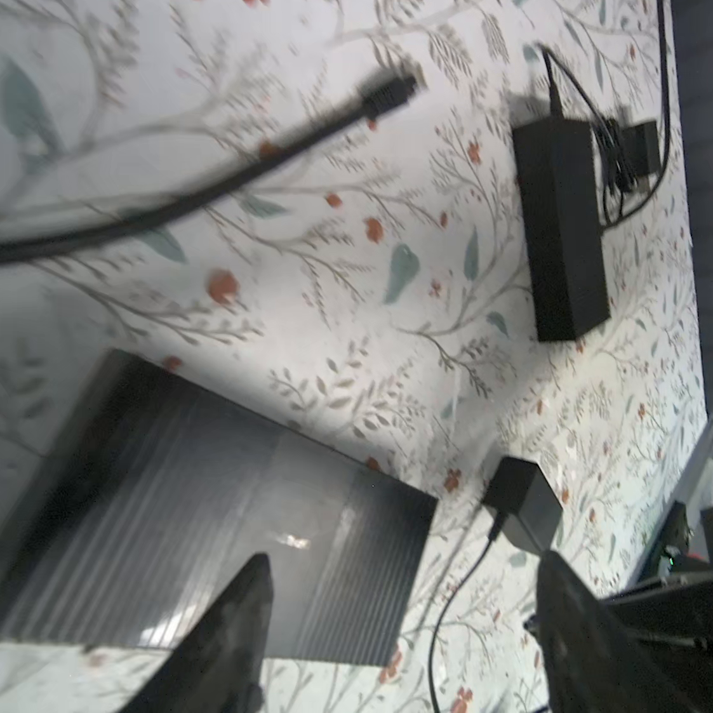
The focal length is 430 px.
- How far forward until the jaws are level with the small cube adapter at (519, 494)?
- 12.3 centimetres
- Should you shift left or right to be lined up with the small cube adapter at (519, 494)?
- right
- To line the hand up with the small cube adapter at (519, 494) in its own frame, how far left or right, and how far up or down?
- right: 7.1 centimetres / down: 10.5 centimetres
